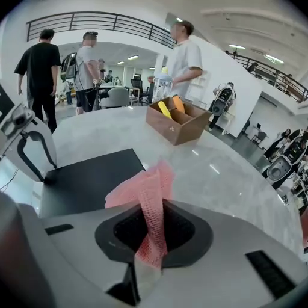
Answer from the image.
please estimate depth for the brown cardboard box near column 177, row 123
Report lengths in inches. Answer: 9.9 inches
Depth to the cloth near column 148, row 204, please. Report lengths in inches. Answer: 3.1 inches
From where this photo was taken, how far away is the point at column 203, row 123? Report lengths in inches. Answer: 11.8 inches
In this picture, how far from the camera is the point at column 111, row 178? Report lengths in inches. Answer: 6.2 inches
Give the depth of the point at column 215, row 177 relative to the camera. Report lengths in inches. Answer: 8.7 inches
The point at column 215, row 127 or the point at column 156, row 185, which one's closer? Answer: the point at column 156, row 185
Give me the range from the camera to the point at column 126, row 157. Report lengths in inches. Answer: 8.0 inches
